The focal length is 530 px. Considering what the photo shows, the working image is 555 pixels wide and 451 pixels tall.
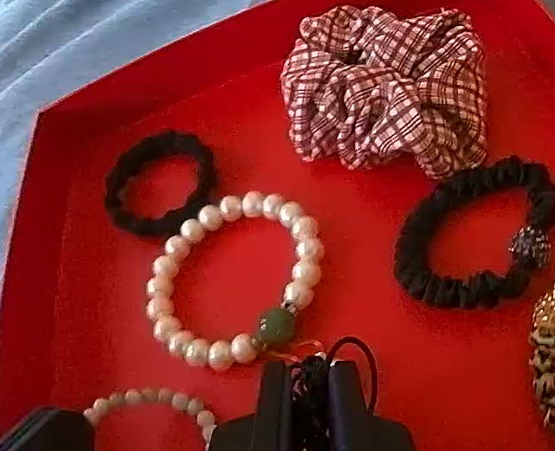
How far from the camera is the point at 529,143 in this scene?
0.178 meters

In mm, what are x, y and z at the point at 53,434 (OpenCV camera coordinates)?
(-67, 61, 140)

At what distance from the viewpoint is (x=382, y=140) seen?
6.61 inches

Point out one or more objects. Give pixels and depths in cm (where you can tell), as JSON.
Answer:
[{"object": "small black hair tie", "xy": [160, 196]}, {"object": "black scrunchie", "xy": [476, 235], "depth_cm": 16.8}, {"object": "large pearl bracelet", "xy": [234, 282]}, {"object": "checked scrunchie", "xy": [385, 96], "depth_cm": 17.1}]

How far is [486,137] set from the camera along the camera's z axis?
179mm

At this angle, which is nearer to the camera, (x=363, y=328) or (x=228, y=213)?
(x=363, y=328)

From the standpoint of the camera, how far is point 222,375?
177 millimetres

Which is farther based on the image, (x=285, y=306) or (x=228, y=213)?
(x=228, y=213)

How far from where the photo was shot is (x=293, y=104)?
19.9 centimetres

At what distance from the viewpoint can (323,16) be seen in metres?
0.211

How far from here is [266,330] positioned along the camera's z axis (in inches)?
6.68

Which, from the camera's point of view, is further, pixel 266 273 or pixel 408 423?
pixel 266 273

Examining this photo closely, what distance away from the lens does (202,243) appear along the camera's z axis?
0.210 m

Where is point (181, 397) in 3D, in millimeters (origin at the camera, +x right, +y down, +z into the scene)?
(-33, 59, 174)

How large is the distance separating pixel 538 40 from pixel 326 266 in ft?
0.401

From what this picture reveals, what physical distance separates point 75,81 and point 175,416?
9.08 inches

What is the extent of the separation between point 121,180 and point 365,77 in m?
0.122

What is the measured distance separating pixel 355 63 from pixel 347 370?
13.4cm
